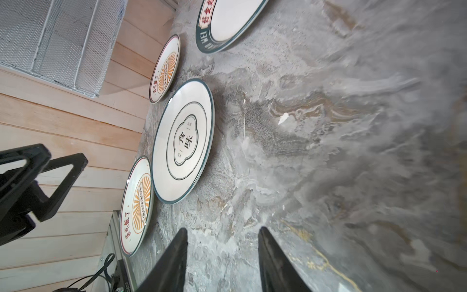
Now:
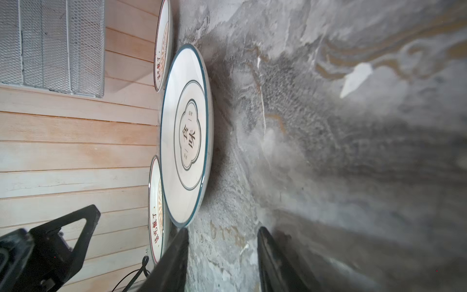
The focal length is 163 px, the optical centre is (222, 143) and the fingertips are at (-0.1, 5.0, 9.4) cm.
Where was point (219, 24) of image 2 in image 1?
[221, 73]
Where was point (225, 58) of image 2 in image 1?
[223, 94]
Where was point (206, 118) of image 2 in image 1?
[207, 128]
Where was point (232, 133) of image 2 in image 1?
[223, 139]
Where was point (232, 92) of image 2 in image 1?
[226, 115]
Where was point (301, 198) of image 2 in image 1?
[259, 169]
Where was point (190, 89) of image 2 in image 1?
[191, 107]
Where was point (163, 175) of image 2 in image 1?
[153, 169]
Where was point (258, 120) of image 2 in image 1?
[241, 131]
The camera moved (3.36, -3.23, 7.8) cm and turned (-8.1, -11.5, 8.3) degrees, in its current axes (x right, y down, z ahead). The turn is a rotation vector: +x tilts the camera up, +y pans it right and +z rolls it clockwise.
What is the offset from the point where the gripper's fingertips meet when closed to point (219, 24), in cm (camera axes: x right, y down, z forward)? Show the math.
Match in image 1: (221, 73)
Lens distortion: small
Corrected for the turn = (221, 73) rotated by (8.1, 11.5, -8.3) degrees = (242, 41)
Parallax in x = 242 - 219 = 23 px
Pixels from centre = 242 - 222 = 20 px
Depth = (focal length * move right - pixels from centre * move ahead) / parallax = (163 * 3.36 - 20 * 7.8) / 23 = (547.68 - 156) / 23 = 391.68 / 23 = 17.0 cm
Right of the camera: about -0.3 cm
Down from the camera: about -11.6 cm
From the fingertips = (right, down, depth) - fingertips = (-0.3, -11.6, 17.0) - (-0.1, 5.0, 9.4) = (-0.2, -16.6, 7.6) cm
Is that point where the fingertips would close? no
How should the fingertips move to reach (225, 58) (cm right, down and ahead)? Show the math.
Match in image 1: (223, 94)
Lens distortion: small
Corrected for the turn = (223, 94) rotated by (8.1, 11.5, -8.3) degrees = (248, 64)
Parallax in x = 248 - 225 = 23 px
Pixels from centre = 248 - 222 = 26 px
Depth = (focal length * move right - pixels from centre * move ahead) / parallax = (163 * 3.36 - 26 * 7.8) / 23 = (547.68 - 202.8) / 23 = 344.88 / 23 = 15.0 cm
Right of the camera: about 0.3 cm
Down from the camera: about -7.3 cm
From the fingertips = (right, down, depth) - fingertips = (0.3, -7.3, 15.0) - (-0.1, 5.0, 9.4) = (0.4, -12.3, 5.6) cm
Is that point where the fingertips would close? no
